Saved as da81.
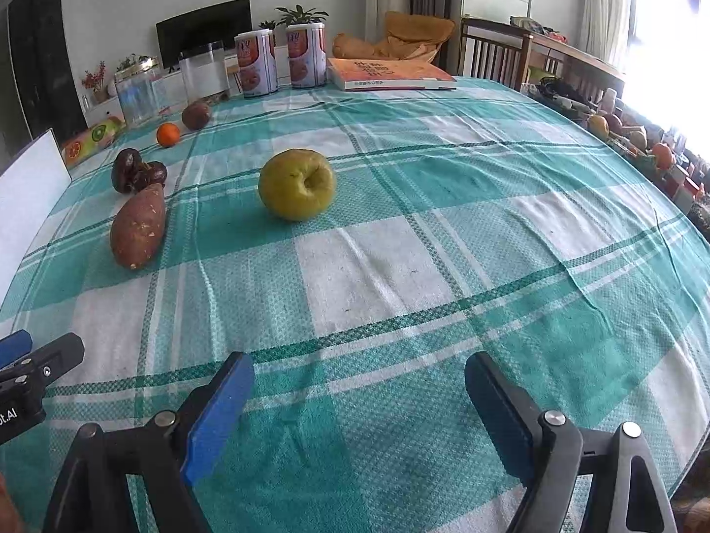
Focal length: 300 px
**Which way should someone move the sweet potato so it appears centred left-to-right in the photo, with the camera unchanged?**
right

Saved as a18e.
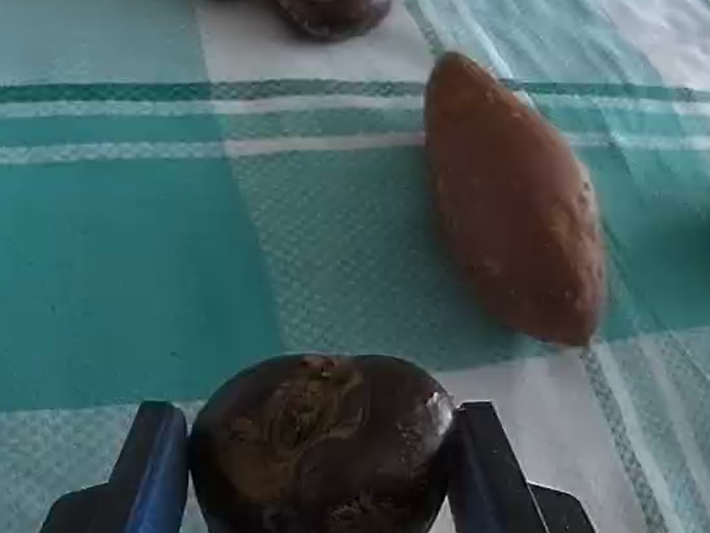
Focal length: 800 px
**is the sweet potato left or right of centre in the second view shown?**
right

